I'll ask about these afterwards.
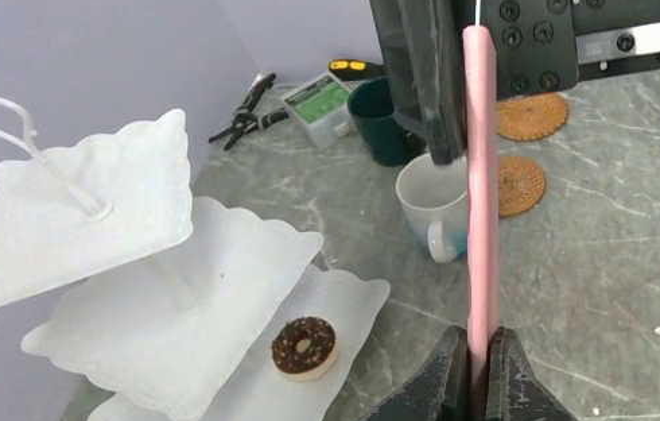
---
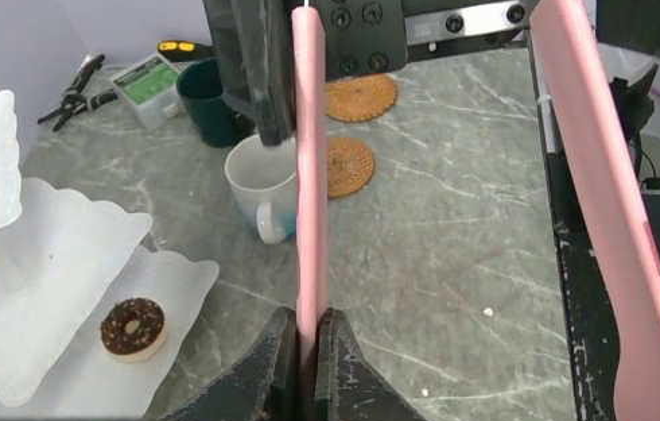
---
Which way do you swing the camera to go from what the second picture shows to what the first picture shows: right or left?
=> left
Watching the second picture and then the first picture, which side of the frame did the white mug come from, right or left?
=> left
